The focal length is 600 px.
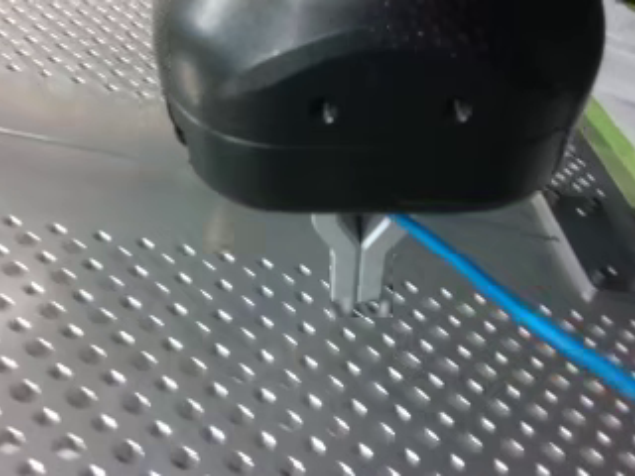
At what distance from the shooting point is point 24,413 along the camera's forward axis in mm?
215

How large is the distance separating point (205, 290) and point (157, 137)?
0.413ft

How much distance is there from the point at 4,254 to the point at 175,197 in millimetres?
91

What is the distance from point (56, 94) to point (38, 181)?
3.42 inches

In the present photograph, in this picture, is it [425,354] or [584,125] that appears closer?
[425,354]

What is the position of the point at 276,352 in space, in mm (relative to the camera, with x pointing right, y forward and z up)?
(-18, 266, -51)

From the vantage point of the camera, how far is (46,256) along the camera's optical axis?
274mm

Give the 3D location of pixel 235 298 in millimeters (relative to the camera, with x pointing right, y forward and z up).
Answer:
(-39, 284, -29)

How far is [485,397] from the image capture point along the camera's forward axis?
0.914ft

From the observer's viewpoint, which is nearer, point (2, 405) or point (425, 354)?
point (2, 405)

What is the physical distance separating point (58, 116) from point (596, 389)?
330 mm

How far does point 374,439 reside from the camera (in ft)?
0.807

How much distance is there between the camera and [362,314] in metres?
0.298

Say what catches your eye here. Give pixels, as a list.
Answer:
- blue cable (558, 344)

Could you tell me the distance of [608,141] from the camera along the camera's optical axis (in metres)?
0.541

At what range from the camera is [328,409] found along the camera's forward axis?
9.87 inches

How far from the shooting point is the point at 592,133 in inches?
21.44

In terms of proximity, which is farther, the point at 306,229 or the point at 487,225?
the point at 487,225
